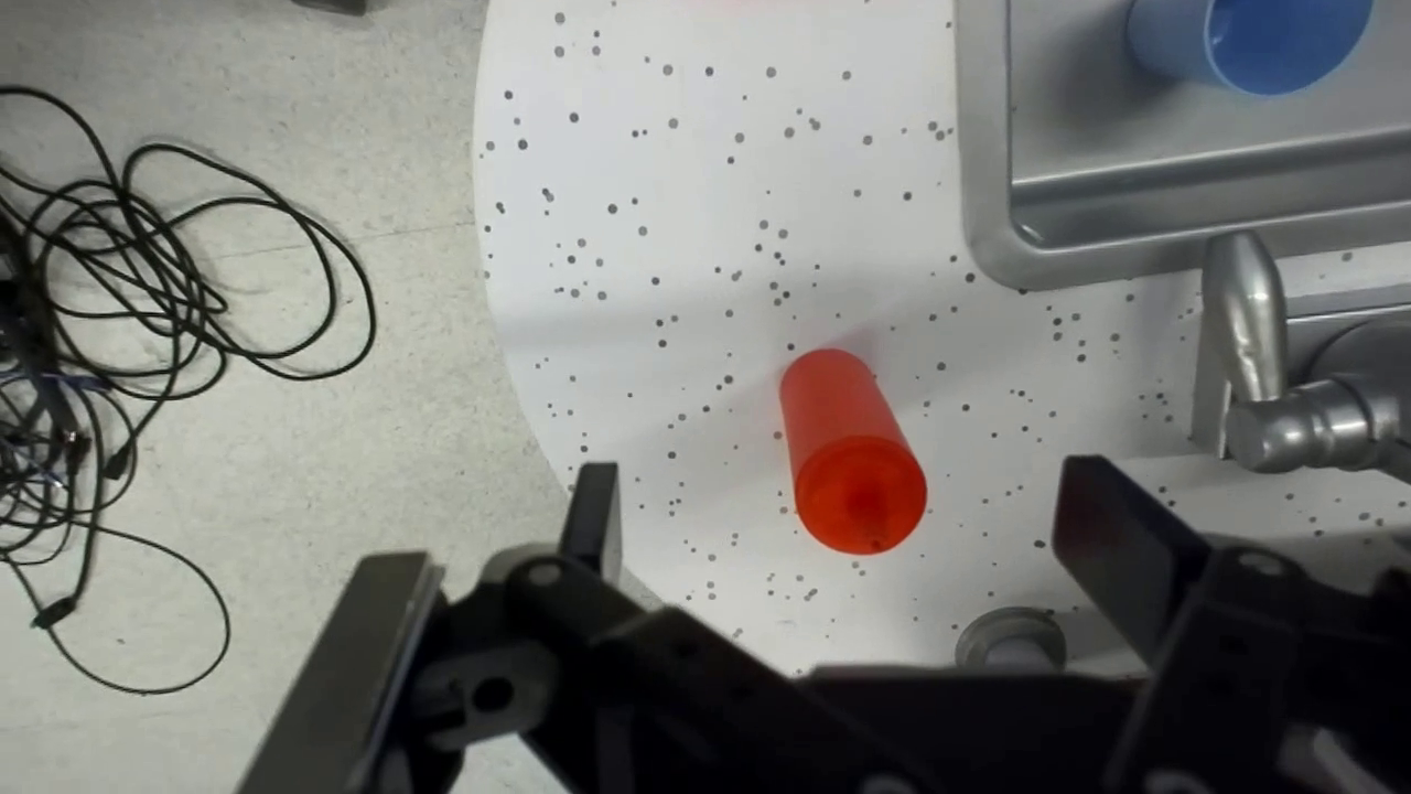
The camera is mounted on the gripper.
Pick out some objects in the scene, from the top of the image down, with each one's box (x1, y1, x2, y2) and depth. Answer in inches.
1. stainless steel sink: [956, 0, 1411, 289]; 12.6 in
2. black cable: [0, 86, 376, 695]; 36.1 in
3. metal faucet: [1202, 232, 1411, 482]; 9.2 in
4. red plastic cup: [779, 350, 927, 555]; 8.0 in
5. round metal knob: [1226, 380, 1376, 473]; 9.3 in

